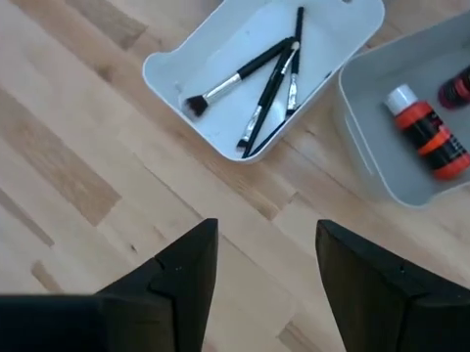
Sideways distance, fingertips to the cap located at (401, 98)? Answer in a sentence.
Compared with the fingertips, the cap located at (401, 98) sits off to the side by 15.2 centimetres to the right.

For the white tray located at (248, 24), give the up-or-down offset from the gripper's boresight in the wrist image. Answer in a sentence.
In gripper coordinates, the vertical delta from the gripper's pointing axis to the white tray located at (248, 24) is 9.3 centimetres up.

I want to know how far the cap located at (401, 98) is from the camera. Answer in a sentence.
The distance between the camera and the cap located at (401, 98) comes out to 31.4 centimetres.

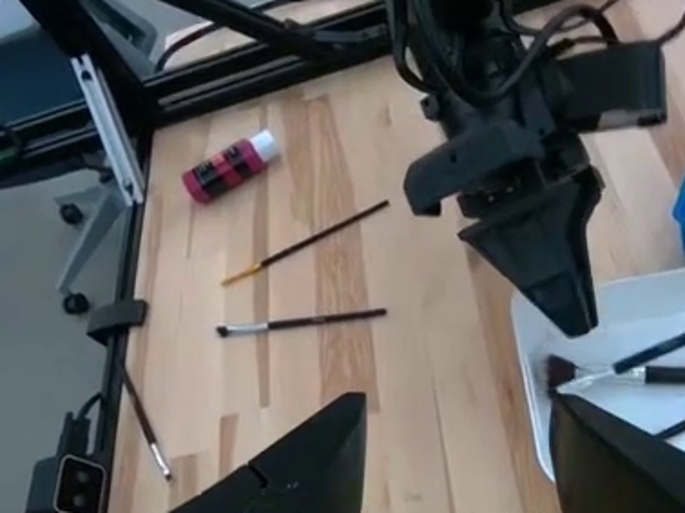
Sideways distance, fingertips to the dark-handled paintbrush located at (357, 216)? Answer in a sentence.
Compared with the fingertips, the dark-handled paintbrush located at (357, 216) sits off to the side by 5.5 centimetres to the left.

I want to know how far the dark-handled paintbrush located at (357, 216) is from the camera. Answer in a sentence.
The distance between the camera and the dark-handled paintbrush located at (357, 216) comes out to 54.0 centimetres.

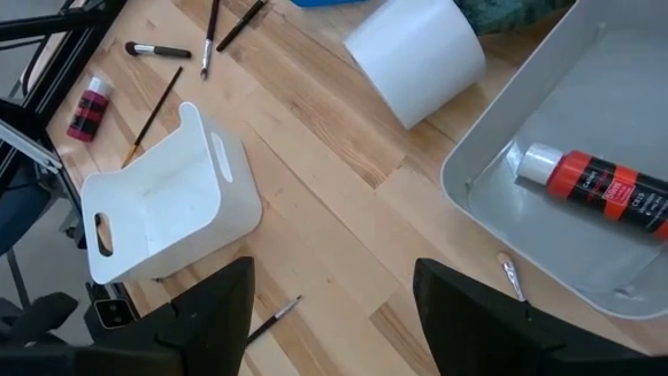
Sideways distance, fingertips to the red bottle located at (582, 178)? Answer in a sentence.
Compared with the fingertips, the red bottle located at (582, 178) sits off to the side by 18.2 centimetres to the right.

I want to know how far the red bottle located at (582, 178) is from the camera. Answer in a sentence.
The distance between the camera and the red bottle located at (582, 178) comes out to 25.3 centimetres.

